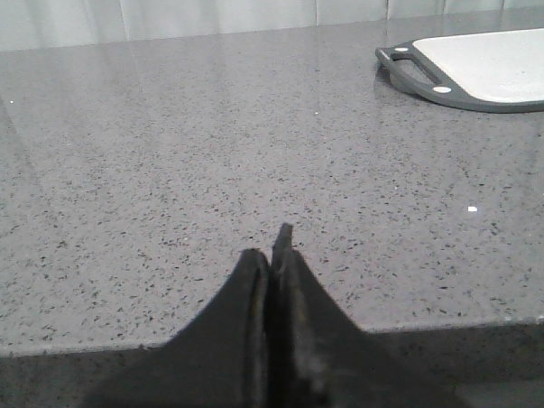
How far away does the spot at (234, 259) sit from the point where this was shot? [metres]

0.227 metres

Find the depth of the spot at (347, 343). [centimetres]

7.6 centimetres

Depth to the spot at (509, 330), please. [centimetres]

18.1 centimetres

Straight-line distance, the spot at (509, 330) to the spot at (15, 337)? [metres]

0.207 metres

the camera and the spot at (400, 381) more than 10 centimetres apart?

no

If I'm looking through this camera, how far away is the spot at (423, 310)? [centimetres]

18.8 centimetres

